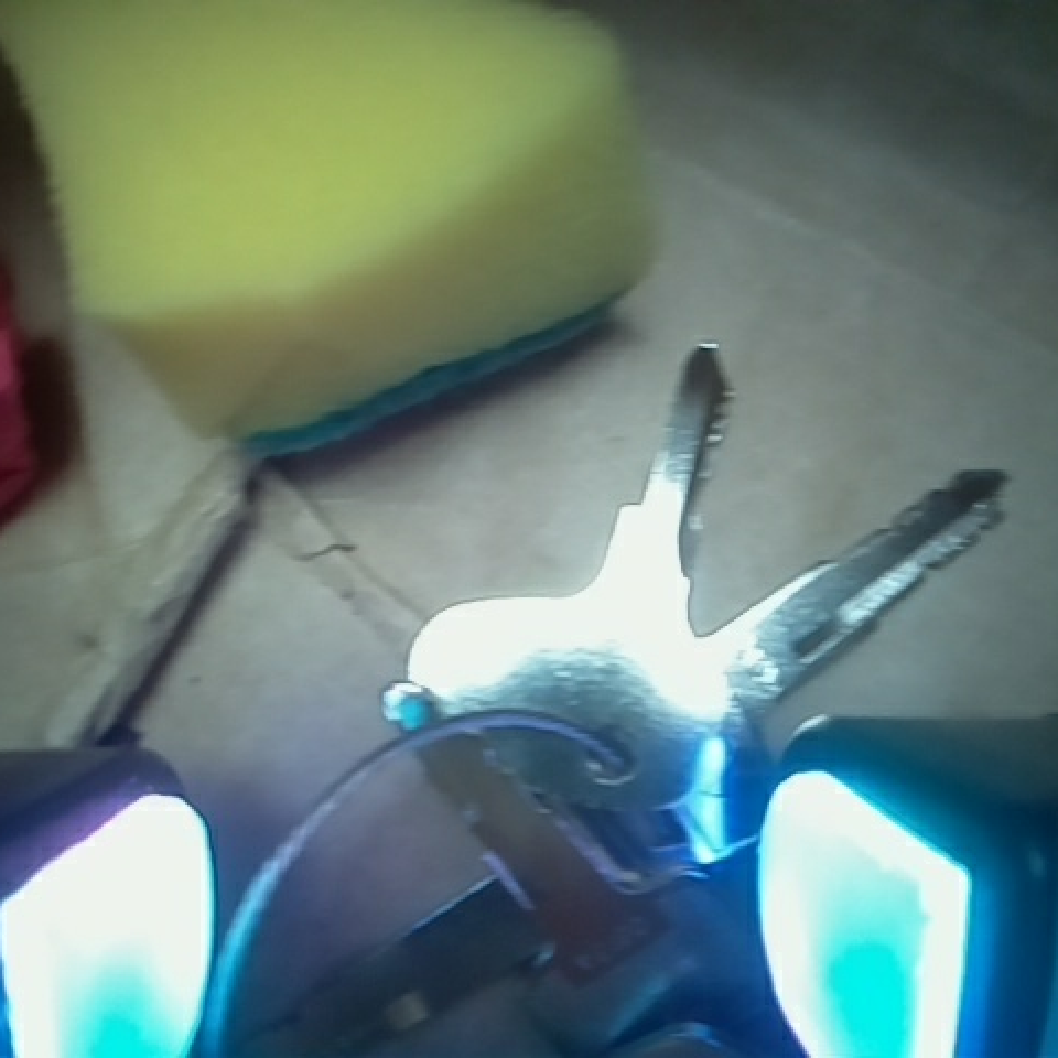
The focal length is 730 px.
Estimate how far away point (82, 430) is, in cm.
8.5
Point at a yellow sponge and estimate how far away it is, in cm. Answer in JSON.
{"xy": [329, 199], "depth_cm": 5.3}
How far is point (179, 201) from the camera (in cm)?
5.3
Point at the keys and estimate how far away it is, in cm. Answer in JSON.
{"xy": [662, 638], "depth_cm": 7.8}
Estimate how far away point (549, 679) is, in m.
0.079
